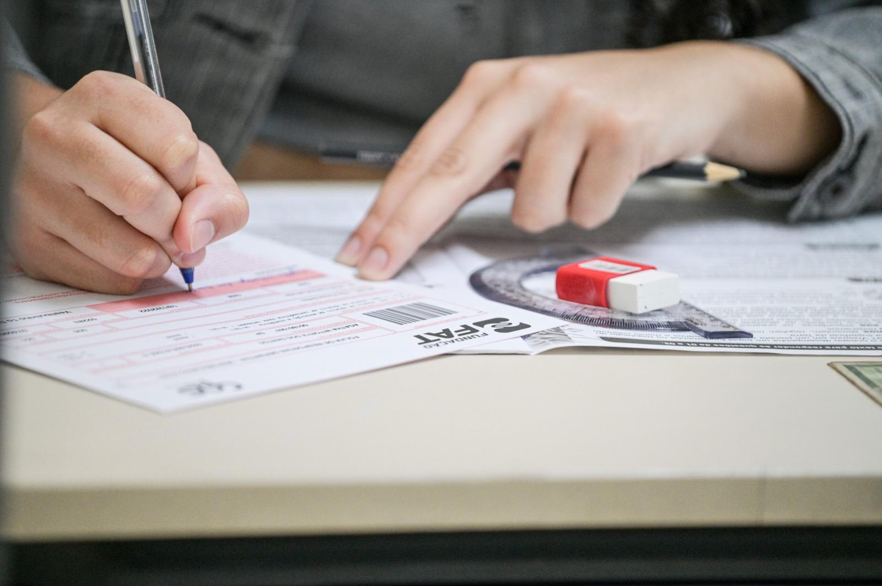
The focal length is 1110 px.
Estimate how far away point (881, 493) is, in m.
0.28
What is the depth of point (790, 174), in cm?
54.4
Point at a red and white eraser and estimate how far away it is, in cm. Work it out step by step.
Location: (617, 285)
Opposite edges: (557, 278), (679, 291)
Apparent size = sqrt((679 - 557)**2 + (291 - 278)**2) = 123 px
True size ~ 4.2 cm
Distance from the camera = focal length * true size / apparent size = 1110 * 4.2 / 123 = 37.9 cm
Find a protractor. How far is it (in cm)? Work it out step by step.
Location: (543, 299)
Opposite edges: (472, 273), (749, 337)
Apparent size = sqrt((749 - 472)**2 + (337 - 273)**2) = 284 px
True size ~ 9.9 cm
Distance from the camera = focal length * true size / apparent size = 1110 * 9.9 / 284 = 38.7 cm
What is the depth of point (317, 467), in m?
0.28
